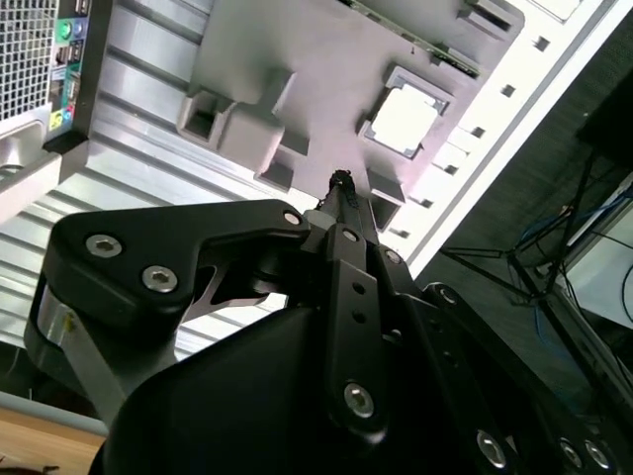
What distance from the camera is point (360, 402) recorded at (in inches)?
2.67

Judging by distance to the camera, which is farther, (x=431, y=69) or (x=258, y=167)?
(x=431, y=69)

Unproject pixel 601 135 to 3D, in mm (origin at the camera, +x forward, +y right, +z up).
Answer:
(1143, 846, 293)

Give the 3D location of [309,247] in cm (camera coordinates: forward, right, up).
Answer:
(11.8, -0.2, -0.4)

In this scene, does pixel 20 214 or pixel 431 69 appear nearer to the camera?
pixel 431 69

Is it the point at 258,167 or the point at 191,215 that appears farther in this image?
the point at 258,167

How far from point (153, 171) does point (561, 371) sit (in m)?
1.95

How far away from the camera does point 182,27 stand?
307 millimetres

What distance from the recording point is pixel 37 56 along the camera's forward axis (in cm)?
25.4

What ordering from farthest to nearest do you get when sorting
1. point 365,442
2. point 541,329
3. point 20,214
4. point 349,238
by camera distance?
point 541,329 → point 20,214 → point 349,238 → point 365,442

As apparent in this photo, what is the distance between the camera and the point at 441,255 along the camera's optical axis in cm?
140.8

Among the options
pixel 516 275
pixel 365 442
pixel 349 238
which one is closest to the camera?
pixel 365 442

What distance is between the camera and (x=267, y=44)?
307 millimetres

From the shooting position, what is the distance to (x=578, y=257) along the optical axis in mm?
1246

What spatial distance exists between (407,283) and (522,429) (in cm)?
4.8

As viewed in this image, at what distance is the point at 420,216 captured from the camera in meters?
0.39

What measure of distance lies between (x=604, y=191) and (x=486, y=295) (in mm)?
528

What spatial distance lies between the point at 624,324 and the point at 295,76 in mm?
1629

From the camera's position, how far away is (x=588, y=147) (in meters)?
1.19

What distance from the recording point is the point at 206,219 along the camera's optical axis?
0.328ft

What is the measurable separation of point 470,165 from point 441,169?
0.085 feet

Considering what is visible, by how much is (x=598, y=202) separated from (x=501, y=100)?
1212mm

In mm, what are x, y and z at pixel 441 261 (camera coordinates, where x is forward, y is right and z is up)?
(1421, 458, -99)
